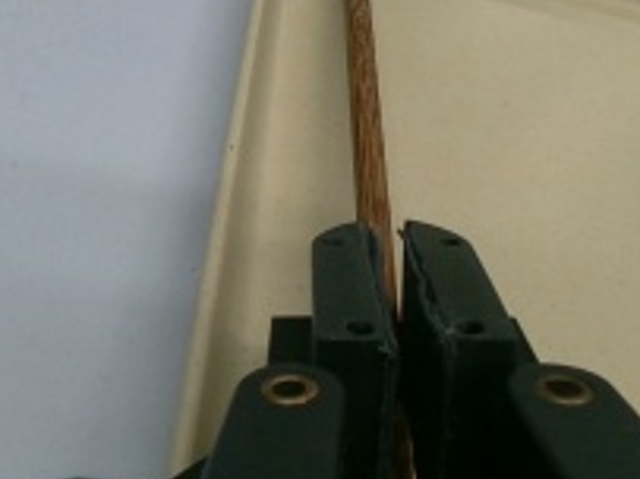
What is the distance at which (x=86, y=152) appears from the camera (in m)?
0.14

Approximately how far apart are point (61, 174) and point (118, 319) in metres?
0.04

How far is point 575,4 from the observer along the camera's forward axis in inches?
9.22

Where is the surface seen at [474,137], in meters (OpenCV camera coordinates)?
(0.039, -0.026, 0.174)

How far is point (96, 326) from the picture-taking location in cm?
11.6

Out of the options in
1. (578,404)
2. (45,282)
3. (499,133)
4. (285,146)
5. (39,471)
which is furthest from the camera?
(499,133)

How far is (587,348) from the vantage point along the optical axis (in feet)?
0.46

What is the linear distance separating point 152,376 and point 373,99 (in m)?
0.08

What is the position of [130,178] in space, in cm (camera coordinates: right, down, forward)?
(-3.9, -1.3, 14.0)

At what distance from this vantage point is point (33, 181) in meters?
0.13

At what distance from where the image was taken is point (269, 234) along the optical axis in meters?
0.14

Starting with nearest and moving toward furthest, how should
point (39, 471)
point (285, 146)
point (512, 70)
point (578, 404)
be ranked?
1. point (578, 404)
2. point (39, 471)
3. point (285, 146)
4. point (512, 70)

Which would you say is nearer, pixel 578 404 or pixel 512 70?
pixel 578 404

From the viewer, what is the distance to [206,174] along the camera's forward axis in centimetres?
14.5

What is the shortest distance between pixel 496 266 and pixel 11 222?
98mm

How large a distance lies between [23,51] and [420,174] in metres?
0.10

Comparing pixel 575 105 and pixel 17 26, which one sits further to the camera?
pixel 575 105

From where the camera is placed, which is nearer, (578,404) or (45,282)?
(578,404)

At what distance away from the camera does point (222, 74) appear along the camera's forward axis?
6.64 inches

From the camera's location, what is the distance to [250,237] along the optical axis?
135 millimetres

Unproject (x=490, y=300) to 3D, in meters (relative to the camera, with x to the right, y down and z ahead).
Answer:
(0.020, 0.007, 0.081)

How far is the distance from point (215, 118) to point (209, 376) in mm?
72
